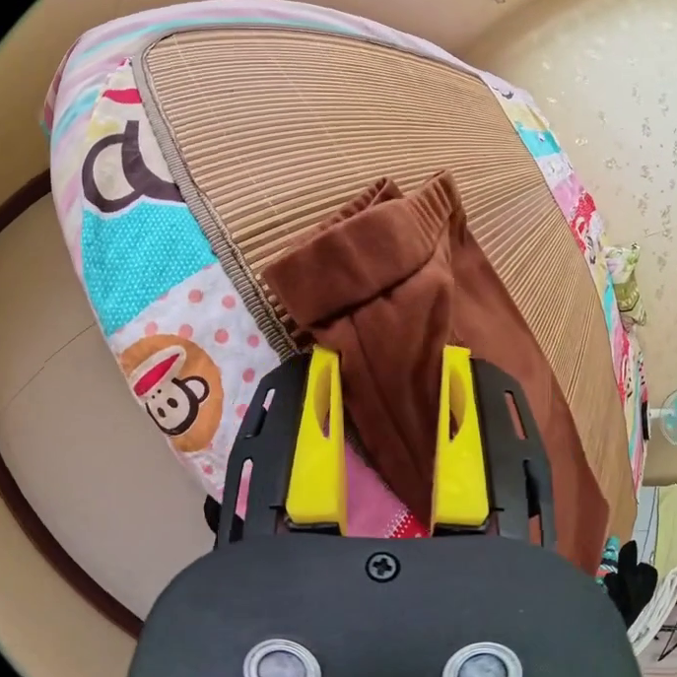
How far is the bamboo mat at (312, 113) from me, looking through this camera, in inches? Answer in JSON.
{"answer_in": 11.0}

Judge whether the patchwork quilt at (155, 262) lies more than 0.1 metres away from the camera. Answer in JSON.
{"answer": true}

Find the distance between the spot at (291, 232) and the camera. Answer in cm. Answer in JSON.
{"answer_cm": 24.1}

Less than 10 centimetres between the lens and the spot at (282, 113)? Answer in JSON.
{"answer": false}

